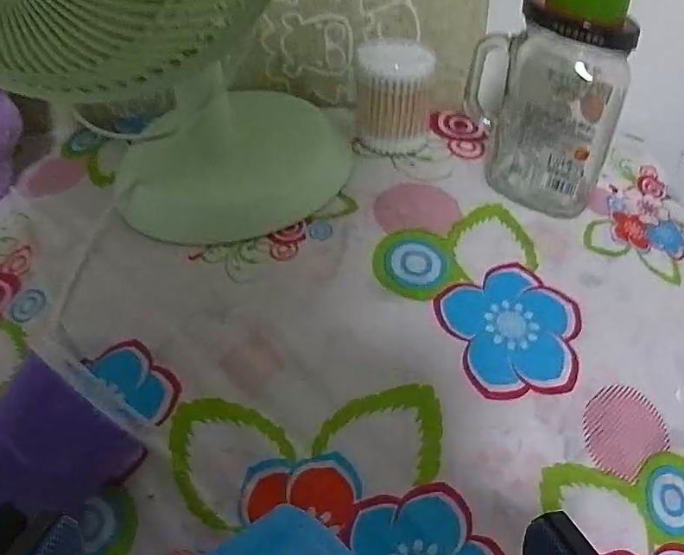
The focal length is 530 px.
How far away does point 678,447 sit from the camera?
22.8 centimetres

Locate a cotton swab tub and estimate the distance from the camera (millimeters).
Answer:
[393,94], 355 millimeters

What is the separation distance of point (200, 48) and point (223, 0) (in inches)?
1.27

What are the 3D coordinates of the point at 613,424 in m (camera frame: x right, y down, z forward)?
(0.140, 0.069, 0.238)

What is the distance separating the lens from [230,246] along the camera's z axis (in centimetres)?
32.6

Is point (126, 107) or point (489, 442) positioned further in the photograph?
point (126, 107)

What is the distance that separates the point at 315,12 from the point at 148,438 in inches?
13.21

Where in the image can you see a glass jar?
[561,103]

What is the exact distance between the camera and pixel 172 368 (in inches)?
10.38

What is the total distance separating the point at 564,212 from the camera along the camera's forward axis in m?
0.338

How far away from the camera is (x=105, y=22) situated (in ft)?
0.618

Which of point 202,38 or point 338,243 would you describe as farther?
point 338,243

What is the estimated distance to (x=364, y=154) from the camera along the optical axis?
39.3cm

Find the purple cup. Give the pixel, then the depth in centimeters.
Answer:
[47, 439], 17.6 centimeters

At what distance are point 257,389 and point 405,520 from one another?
3.80 inches

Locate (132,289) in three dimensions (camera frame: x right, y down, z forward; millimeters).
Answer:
(-126, 5, 303)

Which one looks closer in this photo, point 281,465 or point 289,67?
point 281,465

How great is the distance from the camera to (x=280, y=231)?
334 millimetres

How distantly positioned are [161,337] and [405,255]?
149 millimetres

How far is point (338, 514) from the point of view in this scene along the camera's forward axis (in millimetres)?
212
